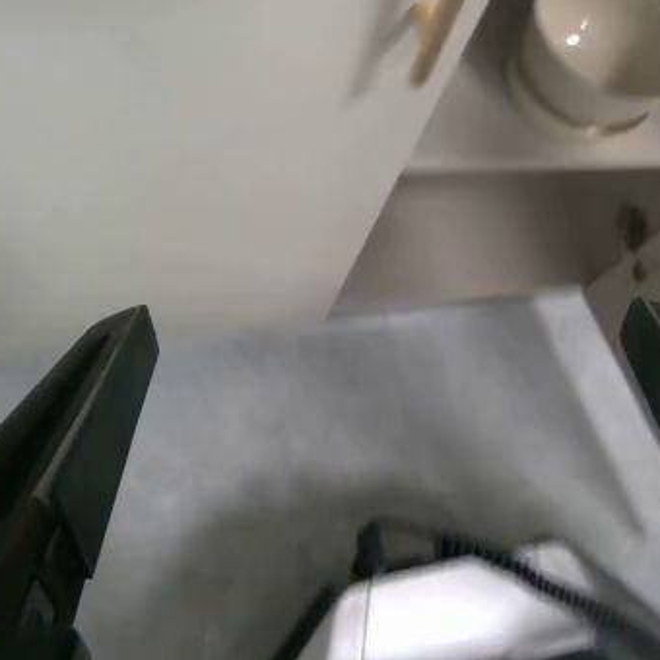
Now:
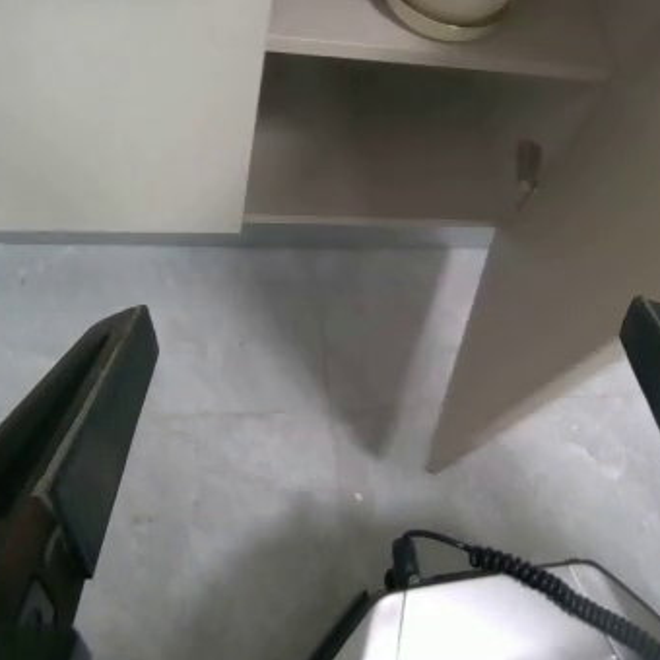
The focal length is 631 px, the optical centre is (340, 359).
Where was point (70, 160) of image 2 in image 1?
[158, 290]
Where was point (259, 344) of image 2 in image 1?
[343, 430]
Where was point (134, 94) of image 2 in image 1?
[244, 231]
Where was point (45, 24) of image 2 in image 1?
[158, 186]
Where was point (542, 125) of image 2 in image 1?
[650, 191]
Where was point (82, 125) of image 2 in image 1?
[178, 262]
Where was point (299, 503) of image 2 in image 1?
hidden
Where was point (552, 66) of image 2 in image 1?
out of view
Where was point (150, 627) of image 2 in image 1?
out of view
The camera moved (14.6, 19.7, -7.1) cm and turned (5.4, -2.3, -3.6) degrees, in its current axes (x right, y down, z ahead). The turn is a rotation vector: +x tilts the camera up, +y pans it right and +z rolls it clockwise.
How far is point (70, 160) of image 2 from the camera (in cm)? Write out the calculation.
Match in image 1: (158, 290)
Lens distortion: small
Corrected for the turn = (158, 290) rotated by (-5.4, 2.3, 3.6) degrees = (189, 340)
Parallax in y = 340 - 160 = 180 px
Pixels from centre = 340 - 359 = -19 px
Depth = (focal length × move down - pixels from centre × move ahead) / parallax = (631 × 19.7 - (-19) × (-7.1)) / 180 = (12430.7 - 134.9) / 180 = 12295.8 / 180 = 68.3 cm
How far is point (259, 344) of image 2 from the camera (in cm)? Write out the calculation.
Match in image 1: (343, 430)
Lens distortion: small
Corrected for the turn = (343, 430) rotated by (-5.4, 2.3, 3.6) degrees = (362, 492)
Parallax in y = 492 - 344 = 148 px
Pixels from centre = 492 - 359 = 133 px
Depth = (focal length × move down - pixels from centre × move ahead) / parallax = (631 × 19.7 - 133 × (-7.1)) / 148 = (12430.7 - (-944.3)) / 148 = 13375 / 148 = 90.4 cm
